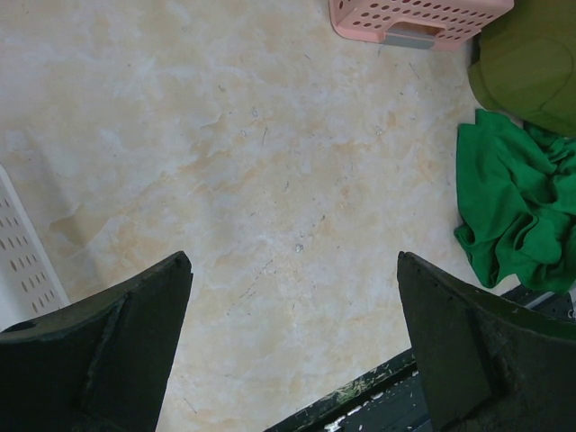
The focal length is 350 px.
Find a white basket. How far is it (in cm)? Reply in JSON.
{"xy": [32, 292], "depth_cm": 23.0}
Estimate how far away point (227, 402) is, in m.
0.334
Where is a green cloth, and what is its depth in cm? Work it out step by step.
Pixel: (515, 171)
Edges: (514, 273), (518, 127)
Size in the image = sqrt((518 - 514)^2 + (273 - 127)^2) = 146 px
Physical size: about 20.4 cm
Distance = focal length * physical size / size in the image = 350 * 20.4 / 146 = 48.9 cm
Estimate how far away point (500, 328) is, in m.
0.073
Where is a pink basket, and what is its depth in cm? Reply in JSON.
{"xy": [438, 24], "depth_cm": 41.1}
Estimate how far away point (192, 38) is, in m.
0.329
